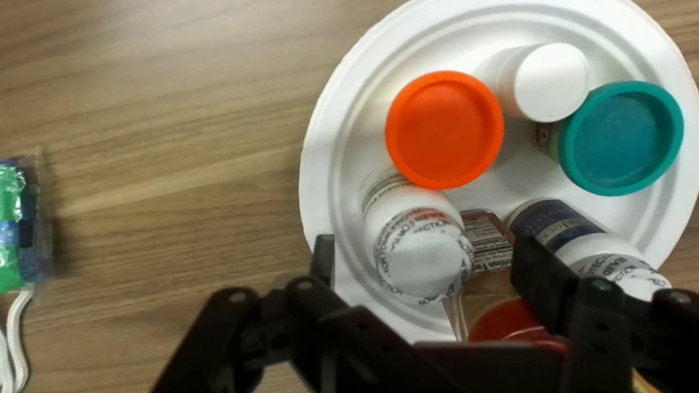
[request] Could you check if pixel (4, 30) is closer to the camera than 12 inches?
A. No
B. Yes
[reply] B
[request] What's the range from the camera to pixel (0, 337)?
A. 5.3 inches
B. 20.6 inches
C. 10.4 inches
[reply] C
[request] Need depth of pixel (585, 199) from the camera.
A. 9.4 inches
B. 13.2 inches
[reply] A
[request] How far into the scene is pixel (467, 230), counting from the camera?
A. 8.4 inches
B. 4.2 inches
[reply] A
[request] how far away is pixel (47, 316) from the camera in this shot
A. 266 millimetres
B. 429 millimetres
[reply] A
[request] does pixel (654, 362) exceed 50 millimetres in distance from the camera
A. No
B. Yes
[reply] B
